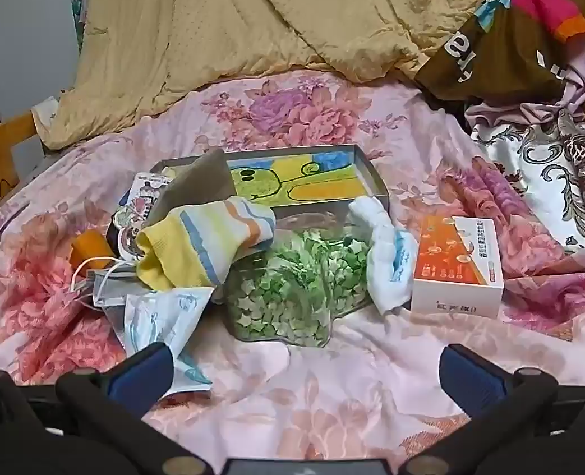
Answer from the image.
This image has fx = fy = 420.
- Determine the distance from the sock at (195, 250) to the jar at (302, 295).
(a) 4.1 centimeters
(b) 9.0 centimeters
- (b) 9.0 centimeters
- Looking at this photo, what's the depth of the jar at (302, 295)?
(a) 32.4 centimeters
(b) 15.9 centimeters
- (a) 32.4 centimeters
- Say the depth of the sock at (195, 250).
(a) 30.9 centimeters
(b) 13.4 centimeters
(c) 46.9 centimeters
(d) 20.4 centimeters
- (a) 30.9 centimeters
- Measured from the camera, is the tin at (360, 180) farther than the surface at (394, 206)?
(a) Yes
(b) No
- (a) Yes
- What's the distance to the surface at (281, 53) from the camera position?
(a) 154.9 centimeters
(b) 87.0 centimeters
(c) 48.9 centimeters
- (b) 87.0 centimeters
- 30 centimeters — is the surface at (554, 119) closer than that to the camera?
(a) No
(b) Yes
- (a) No
